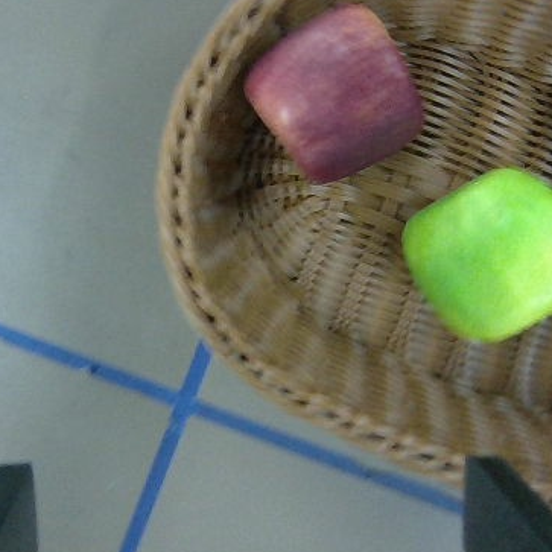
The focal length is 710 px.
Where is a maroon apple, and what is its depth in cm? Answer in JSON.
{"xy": [333, 92], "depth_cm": 30.3}
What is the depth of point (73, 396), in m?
0.417
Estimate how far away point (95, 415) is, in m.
0.418
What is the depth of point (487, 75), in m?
0.374
